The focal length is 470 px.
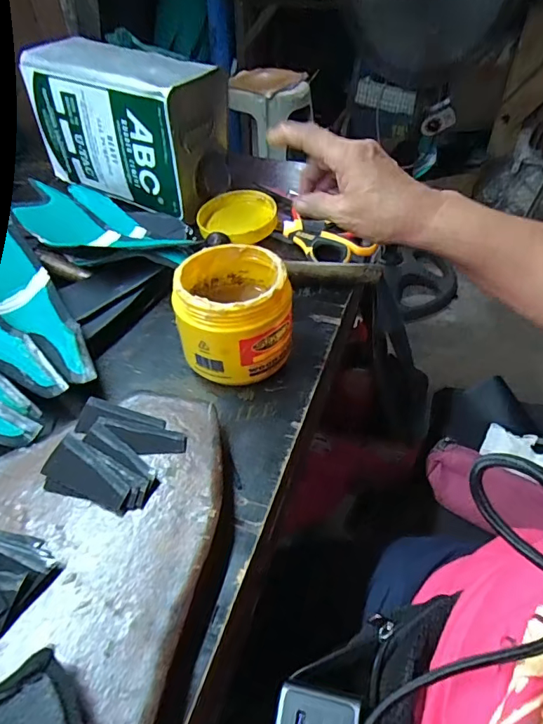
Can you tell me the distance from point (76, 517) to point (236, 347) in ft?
0.524

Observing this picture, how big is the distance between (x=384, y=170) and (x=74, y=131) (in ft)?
1.361

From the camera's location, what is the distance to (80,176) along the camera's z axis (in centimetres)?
62.9

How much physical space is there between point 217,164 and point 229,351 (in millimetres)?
335

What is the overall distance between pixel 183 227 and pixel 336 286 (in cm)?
18.3

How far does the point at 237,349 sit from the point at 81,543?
168mm

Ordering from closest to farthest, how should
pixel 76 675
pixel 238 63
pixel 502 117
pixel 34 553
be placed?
pixel 76 675, pixel 34 553, pixel 502 117, pixel 238 63

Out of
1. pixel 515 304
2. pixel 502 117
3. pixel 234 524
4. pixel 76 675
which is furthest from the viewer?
pixel 502 117

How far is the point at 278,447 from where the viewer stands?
0.361 m

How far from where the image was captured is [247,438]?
0.369m

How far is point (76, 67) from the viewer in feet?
1.754

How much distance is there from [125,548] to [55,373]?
0.161m

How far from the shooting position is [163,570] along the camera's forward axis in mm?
280

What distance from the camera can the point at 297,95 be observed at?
1554 mm

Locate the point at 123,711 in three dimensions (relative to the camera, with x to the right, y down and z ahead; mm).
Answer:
(-72, 170, 231)

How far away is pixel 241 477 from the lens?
344mm

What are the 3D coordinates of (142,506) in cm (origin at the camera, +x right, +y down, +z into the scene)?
(-8.4, 9.4, 30.8)

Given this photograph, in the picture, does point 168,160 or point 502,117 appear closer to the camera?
point 168,160

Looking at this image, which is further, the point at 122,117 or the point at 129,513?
the point at 122,117

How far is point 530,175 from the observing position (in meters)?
1.685

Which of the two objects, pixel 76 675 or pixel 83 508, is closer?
pixel 76 675

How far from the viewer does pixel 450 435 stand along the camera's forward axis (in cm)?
58.2

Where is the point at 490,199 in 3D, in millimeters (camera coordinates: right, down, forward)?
(830, -615, 1793)
